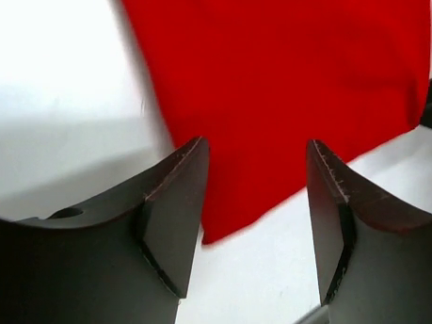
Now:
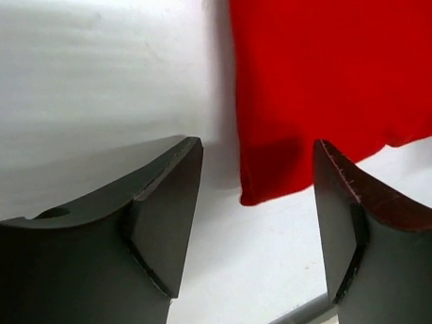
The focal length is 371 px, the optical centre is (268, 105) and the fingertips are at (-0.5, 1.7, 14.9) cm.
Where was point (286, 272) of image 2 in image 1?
[261, 302]
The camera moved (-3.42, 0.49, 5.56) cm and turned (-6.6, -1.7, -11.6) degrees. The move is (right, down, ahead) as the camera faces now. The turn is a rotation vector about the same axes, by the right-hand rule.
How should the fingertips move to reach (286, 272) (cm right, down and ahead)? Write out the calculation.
Match in image 1: (261, 302)
Lens distortion: small
With the camera's turn undone = (261, 302) rotated by (6.6, 1.7, 11.6) degrees = (239, 246)
Disparity in x = 239 - 286 = -47 px
Pixels from centre = 239 - 268 = -29 px
Depth = (focal length × move right - pixels from centre × move ahead) / disparity = (371 × (-3.42) - (-29) × 5.56) / (-47) = (-1268.82 - (-161.24)) / (-47) = -1107.58 / (-47) = 23.6 cm
Right of the camera = (x - centre x) × depth / focal length = (286 - 268) × 23.6 / 371 = 1.1 cm
Down from the camera = (y - centre y) × depth / focal length = (272 - 105) × 23.6 / 371 = 10.6 cm
From the fingertips = (right, down, depth) - fingertips = (1.1, 10.6, 23.6) - (-0.5, 1.7, 14.9) = (1.6, 8.9, 8.7) cm
Between the fingers? no
